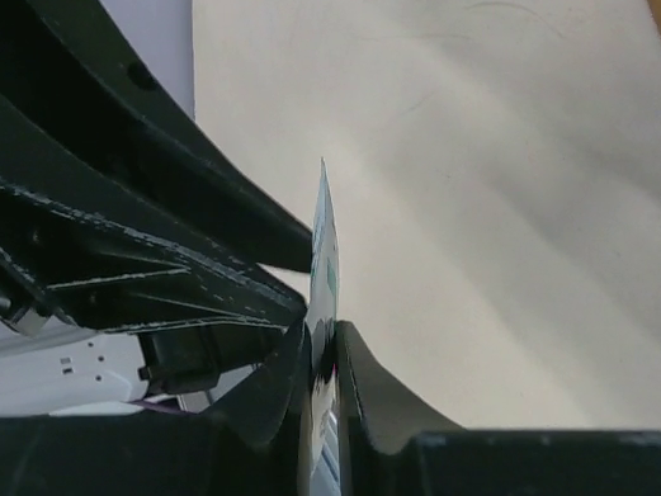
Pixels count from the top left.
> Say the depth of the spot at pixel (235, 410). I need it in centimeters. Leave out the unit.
7.9
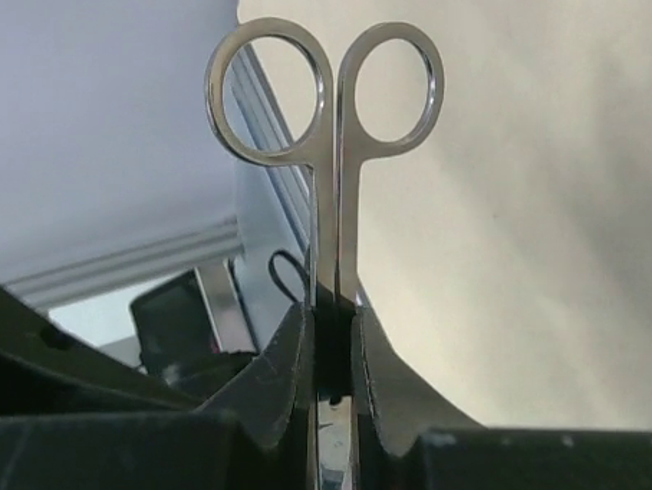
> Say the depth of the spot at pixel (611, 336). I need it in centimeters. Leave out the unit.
15.9
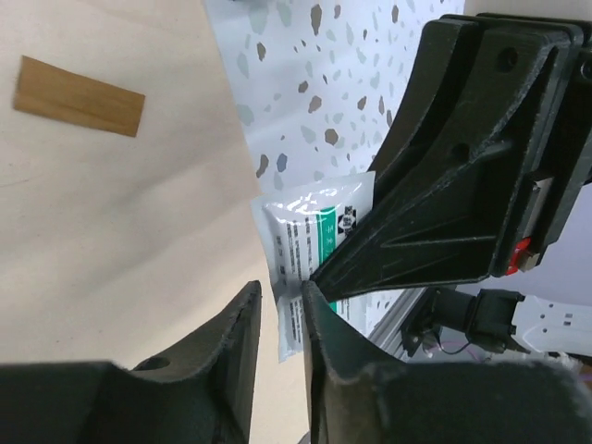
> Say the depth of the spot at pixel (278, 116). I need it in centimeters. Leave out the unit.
29.5
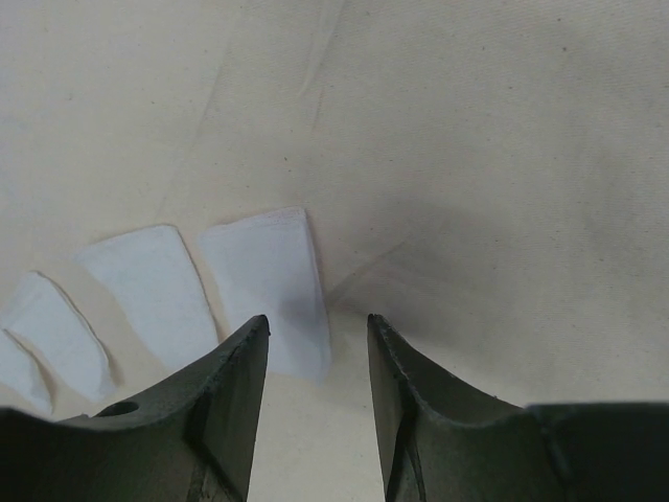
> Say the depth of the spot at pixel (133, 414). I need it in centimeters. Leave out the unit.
6.7
